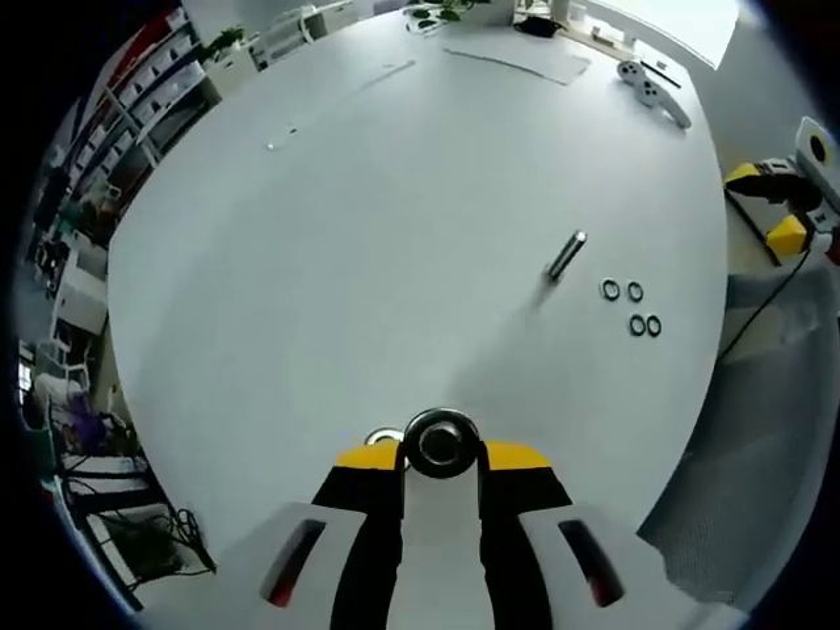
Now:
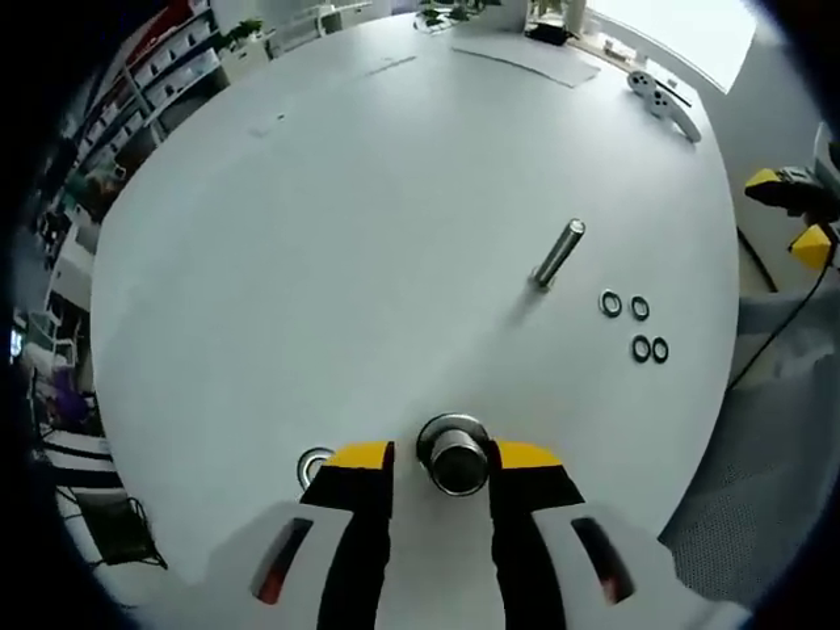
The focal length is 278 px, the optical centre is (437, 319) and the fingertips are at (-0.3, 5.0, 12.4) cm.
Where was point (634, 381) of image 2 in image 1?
[632, 353]
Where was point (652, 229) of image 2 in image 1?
[646, 219]
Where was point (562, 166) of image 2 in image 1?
[562, 167]
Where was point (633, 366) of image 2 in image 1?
[630, 341]
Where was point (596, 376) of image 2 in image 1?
[600, 351]
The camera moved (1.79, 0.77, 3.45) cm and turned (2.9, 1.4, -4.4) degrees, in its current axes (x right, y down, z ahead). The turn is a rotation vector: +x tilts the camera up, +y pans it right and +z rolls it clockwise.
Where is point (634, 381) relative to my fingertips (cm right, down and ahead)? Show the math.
In image 1: (632, 353)
Lens distortion: too large to triangulate
Depth ≈ 14.8 cm
Right of the camera ≈ 13.2 cm
Down from the camera ≈ 4.2 cm
Offset = (right, down, depth) − fingertips = (13.2, 4.2, 14.8) − (-0.3, 5.0, 12.4) = (13.5, -0.8, 2.4) cm
Between the fingers? no
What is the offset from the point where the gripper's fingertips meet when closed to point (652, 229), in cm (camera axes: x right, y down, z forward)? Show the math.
In image 1: (646, 219)
Lens distortion: large, but it has little effect on this depth
Corrected for the turn = (646, 219) rotated by (-2.9, -1.4, 4.4) degrees = (639, 252)
Parallax in y = 252 − 229 = 23 px
Pixels from centre = 252 − 319 = -67 px
Depth = (focal length × move down − pixels from centre × move ahead) ÷ parallax = (278 × 0.77 − (-67) × 3.45) ÷ 23 = (214.06 − (-231.15)) ÷ 23 = 445.21 ÷ 23 = 19.4 cm
Right of the camera ≈ 20.4 cm
Down from the camera ≈ -8.5 cm
Offset = (right, down, depth) − fingertips = (20.4, -8.5, 19.4) − (-0.3, 5.0, 12.4) = (20.7, -13.5, 7.0) cm
Between the fingers? no
